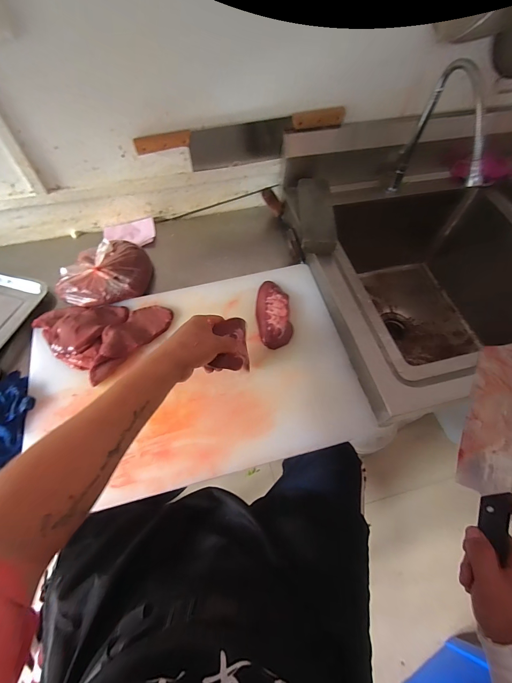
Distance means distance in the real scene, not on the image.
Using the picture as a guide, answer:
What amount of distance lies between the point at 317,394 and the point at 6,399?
54.9 centimetres

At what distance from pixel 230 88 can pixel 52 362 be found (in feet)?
2.183

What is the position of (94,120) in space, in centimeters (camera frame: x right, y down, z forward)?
(-31.6, -43.3, 61.3)

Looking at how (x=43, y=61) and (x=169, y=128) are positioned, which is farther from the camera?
(x=169, y=128)

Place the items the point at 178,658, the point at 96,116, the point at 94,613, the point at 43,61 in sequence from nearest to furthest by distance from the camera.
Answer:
the point at 178,658 < the point at 94,613 < the point at 43,61 < the point at 96,116

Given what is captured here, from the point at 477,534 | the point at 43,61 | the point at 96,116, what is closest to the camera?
the point at 477,534

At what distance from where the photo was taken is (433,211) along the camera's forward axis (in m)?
0.972

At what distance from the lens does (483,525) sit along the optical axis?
0.379 m

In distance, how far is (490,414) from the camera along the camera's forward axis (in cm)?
42.3

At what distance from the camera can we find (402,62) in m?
0.661

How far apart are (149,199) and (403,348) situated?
0.797 meters

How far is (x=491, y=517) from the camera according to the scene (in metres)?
0.375

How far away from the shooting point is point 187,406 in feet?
1.844

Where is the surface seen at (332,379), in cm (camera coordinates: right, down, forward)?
(14.4, 7.1, 58.6)

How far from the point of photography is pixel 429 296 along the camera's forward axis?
988mm

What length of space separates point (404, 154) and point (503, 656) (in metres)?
0.896

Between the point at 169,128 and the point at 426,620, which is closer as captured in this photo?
the point at 169,128

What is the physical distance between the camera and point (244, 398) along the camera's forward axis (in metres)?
0.570

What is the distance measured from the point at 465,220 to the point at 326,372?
2.280 ft

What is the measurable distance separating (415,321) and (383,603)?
0.966m

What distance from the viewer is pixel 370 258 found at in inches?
47.75

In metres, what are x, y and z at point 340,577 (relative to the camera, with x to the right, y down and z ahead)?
(0.131, 0.363, 0.482)

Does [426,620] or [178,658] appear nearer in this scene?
[178,658]
